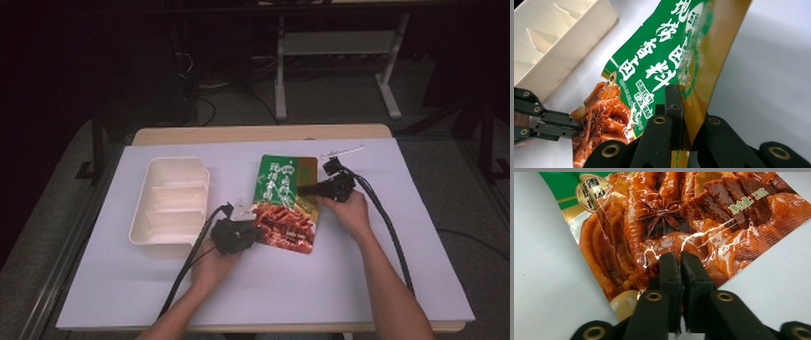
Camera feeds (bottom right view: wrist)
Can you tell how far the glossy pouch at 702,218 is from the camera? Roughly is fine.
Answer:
123 mm
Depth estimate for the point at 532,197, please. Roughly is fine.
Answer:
142 mm
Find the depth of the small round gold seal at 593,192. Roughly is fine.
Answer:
122 mm
